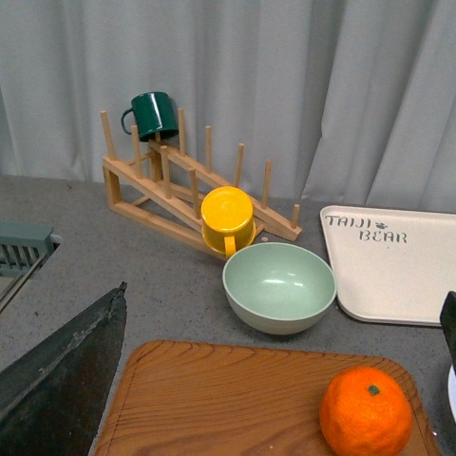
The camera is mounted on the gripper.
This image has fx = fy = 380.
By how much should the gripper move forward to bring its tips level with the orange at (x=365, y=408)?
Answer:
0.110 meters ahead.
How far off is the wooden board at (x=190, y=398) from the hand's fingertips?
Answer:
About 0.310 meters.
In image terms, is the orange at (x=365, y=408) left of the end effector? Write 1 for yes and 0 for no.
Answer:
0
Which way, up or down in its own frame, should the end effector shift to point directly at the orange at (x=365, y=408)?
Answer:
It's down in the gripper's frame.
